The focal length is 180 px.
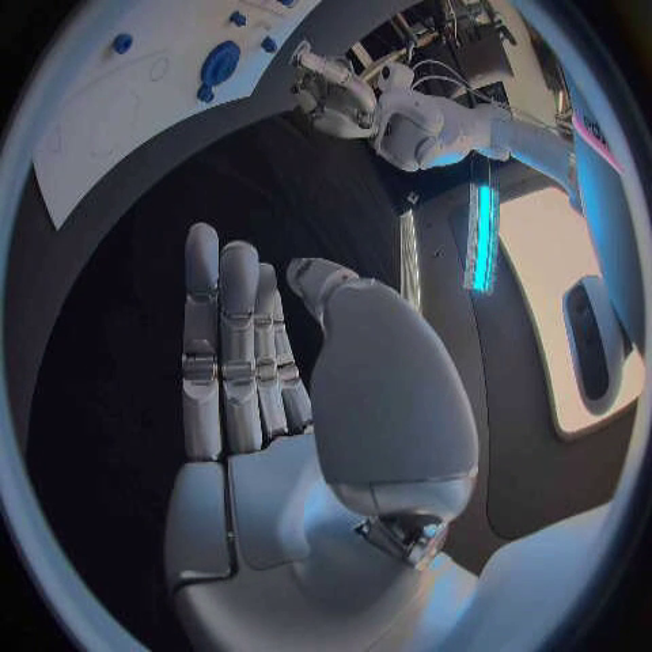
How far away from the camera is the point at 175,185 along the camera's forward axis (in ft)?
0.789

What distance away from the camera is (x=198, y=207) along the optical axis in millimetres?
274

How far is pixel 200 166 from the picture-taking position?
277 mm

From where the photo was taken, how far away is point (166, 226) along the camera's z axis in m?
0.229

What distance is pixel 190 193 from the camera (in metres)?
0.263

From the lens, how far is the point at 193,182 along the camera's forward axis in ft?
0.874

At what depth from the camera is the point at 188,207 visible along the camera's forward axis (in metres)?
0.259

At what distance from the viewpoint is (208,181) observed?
29.0 centimetres

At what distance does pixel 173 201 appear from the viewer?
0.779 ft
